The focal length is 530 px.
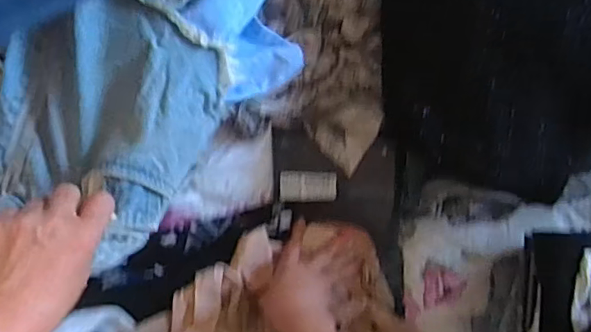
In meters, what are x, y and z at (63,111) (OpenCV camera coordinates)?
(-0.213, -0.052, 0.489)

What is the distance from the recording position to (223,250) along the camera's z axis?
2.109 ft

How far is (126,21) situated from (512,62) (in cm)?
39.3

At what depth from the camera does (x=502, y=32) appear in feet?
1.773

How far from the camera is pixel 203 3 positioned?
49.5 centimetres

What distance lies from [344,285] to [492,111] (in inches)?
10.92

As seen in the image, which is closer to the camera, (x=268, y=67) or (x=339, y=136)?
(x=268, y=67)

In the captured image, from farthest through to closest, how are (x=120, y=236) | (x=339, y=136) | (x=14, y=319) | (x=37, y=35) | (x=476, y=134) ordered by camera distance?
(x=339, y=136)
(x=476, y=134)
(x=37, y=35)
(x=120, y=236)
(x=14, y=319)

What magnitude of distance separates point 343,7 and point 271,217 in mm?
274

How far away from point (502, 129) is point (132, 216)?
1.226 feet

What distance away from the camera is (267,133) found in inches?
25.93

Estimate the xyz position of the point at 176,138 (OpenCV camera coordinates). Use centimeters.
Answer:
(-10.6, -2.6, 47.8)

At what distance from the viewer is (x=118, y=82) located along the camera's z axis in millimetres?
496

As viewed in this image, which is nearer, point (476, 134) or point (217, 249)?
point (476, 134)

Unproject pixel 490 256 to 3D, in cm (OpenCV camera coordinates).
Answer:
(24.3, 11.1, 67.4)

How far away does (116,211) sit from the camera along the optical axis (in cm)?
44.6

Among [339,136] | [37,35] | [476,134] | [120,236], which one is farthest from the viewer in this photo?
[339,136]

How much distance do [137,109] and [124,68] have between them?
5.5cm

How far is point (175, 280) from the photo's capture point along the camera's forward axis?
63.7cm

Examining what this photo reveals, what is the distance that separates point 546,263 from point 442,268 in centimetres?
15.7

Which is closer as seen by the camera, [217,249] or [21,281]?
[21,281]

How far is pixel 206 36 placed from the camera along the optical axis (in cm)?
49.2

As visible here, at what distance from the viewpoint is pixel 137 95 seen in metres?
0.472
